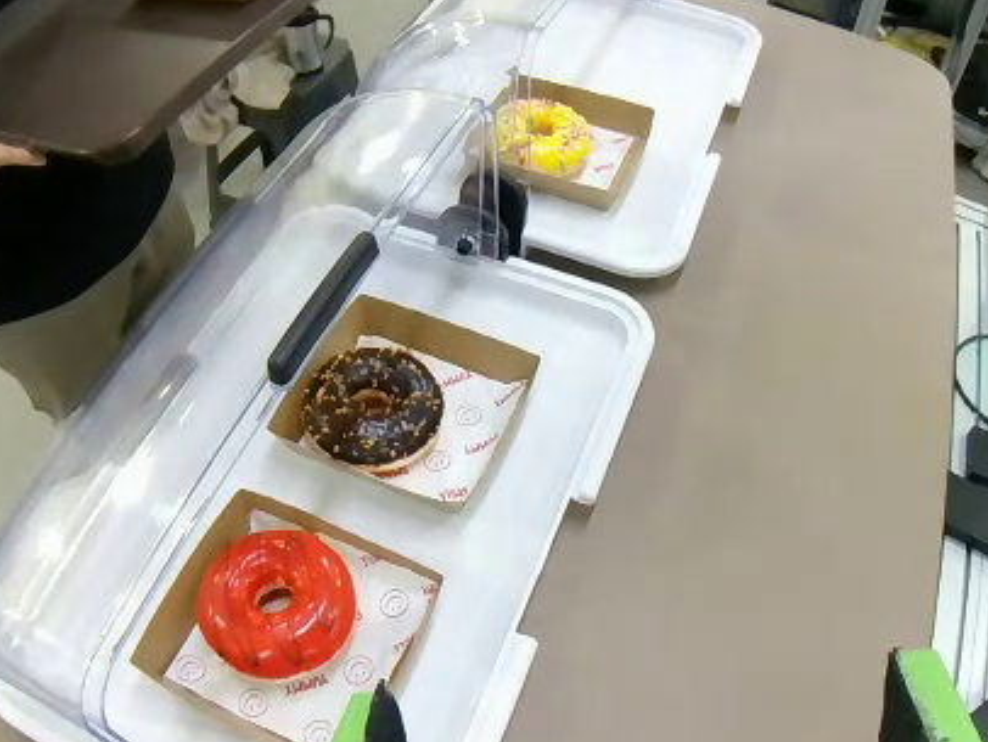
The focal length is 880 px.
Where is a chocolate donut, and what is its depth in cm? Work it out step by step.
Location: (375, 405)
Edge pixels: (305, 411), (441, 411)
Size in pixels = 441 - 305 = 136 px
Real size ≈ 9.0 cm
Distance = focal length × real size / size in pixels = 880 × 9.0 / 136 = 58.2 cm
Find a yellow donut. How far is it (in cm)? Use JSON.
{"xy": [543, 137], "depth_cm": 74.7}
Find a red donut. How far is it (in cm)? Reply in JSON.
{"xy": [261, 570], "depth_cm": 48.5}
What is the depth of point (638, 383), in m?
0.641
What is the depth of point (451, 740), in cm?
46.9
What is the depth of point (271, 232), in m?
0.463
